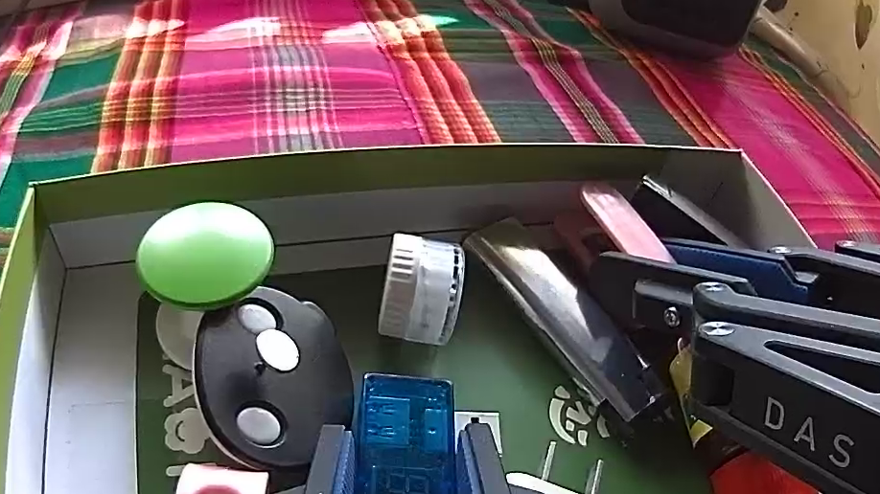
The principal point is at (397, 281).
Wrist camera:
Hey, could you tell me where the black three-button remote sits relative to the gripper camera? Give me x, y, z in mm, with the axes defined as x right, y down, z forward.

(-28, 19, 128)

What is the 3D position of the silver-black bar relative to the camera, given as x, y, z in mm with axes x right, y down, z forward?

(47, 9, 163)

